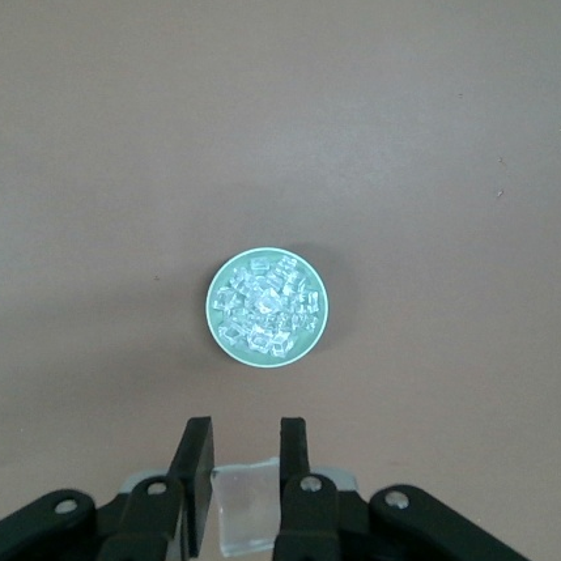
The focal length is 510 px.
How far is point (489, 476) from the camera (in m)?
0.64
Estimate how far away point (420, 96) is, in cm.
58.5
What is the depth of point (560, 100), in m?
0.59
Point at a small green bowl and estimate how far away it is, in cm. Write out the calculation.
Position in the image: (306, 340)
Opposite edges: (266, 247), (266, 366)
Span in pixels = 366 - 247 = 119 px
Real span ≈ 13.4 cm
Distance = focal length * real span / span in pixels = 510 * 13.4 / 119 = 57.4 cm
